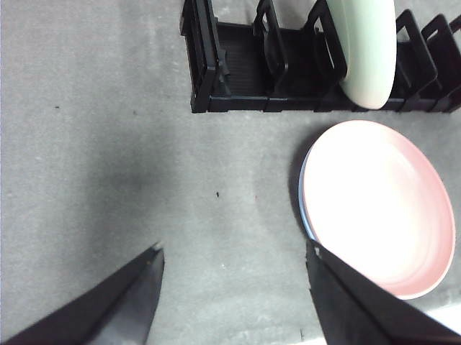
Quick check: is the black rack at column 238, row 72 within 60 cm of the fingertips on the gripper, as the crow flies? Return a boolean.
true
In the picture, does the path from the black rack at column 238, row 72 to the blue plate at column 302, row 205 go down or up?
down
Which way across the photo must the black rack at column 238, row 72 be dragged so that it reaches the green plate at column 367, row 50? Answer right or left.
right
Which way does the pink plate at column 377, row 205 have to go in the picture to reach the green plate at column 367, row 50? Up or down?
up
